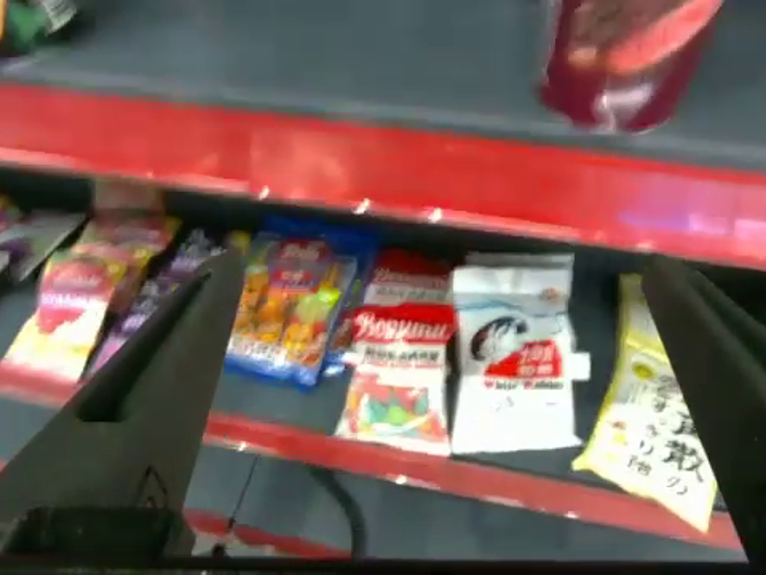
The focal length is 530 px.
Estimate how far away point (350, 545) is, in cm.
87.4
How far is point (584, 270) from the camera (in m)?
0.707
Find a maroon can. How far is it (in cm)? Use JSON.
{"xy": [623, 58], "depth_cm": 20.3}
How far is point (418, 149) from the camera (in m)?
0.238
